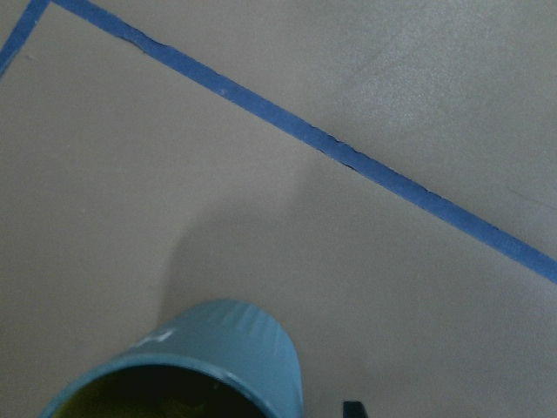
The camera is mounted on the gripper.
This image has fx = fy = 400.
Question: How far away from the viewer does the point at (386, 255) sit (mm)? Digits only.
Answer: 205

Question: Give the depth of the point at (92, 226) relative to the camera. (in mm) Digits only.
Answer: 210

Question: depth from camera for the point at (346, 157)
(in mm) Digits only.
Answer: 207

Question: Depth estimate for the point at (408, 287), please. (in mm) Digits only.
Answer: 204

Question: Length of the straight line joining the point at (408, 287) and the point at (191, 38) (mm)? Digits only.
Answer: 171

Question: What's the camera's distance to the point at (191, 38) (mm)? Digits only.
Answer: 212

Question: So how far away from us is the point at (147, 238) in this picture (mm)? Digits only.
Answer: 209

